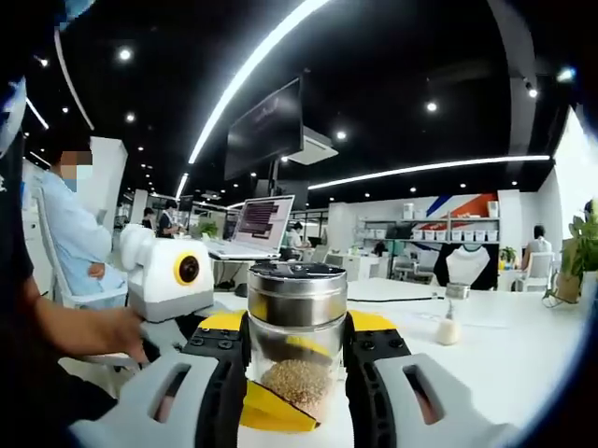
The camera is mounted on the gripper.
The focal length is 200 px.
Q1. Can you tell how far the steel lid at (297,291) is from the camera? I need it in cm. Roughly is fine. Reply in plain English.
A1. Its depth is about 8 cm.

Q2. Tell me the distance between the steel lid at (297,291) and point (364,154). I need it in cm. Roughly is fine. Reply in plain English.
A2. It's about 433 cm.

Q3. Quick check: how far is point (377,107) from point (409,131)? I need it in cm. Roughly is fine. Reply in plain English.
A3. 83 cm or so.

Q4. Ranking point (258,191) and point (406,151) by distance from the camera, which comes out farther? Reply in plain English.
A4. It would be point (406,151).

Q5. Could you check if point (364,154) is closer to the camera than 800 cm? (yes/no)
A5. yes

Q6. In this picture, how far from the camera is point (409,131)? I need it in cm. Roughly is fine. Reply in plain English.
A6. Around 279 cm.

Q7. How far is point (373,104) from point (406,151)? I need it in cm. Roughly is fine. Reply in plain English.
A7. The distance is about 150 cm.

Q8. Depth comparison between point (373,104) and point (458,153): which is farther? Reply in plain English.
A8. Point (458,153) is more distant.

